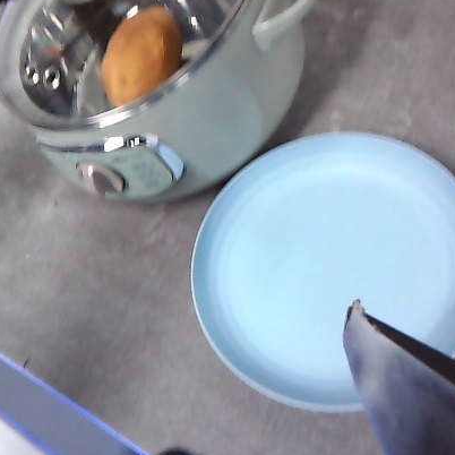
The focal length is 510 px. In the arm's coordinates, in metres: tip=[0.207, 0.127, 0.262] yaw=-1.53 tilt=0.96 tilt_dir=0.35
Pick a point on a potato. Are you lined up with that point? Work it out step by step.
Potato: pixel (143, 57)
Where the gripper would land if it went straight down: (318, 441)
Error right in the image ≈ -0.083 m
Error up in the image ≈ 0.277 m
Image right, in the arm's axes = (cos(yaw), sin(yaw)) = (cos(-1.53), sin(-1.53)) = (0.041, -0.999)
Image up, in the arm's axes = (-sin(yaw), cos(yaw)) = (0.999, 0.041)
Move = error right × image right + error up × image up = -0.083 × (0.041, -0.999) + 0.277 × (0.999, 0.041) = (0.273, 0.094) m
New position = tip + move = (0.207, 0.127) + (0.273, 0.094) = (0.480, 0.221) m
Distance to move = √(0.273² + 0.094²) = 0.289 m
Lined up (within 0.02 m)? 0.289 ≥ 0.02, so no
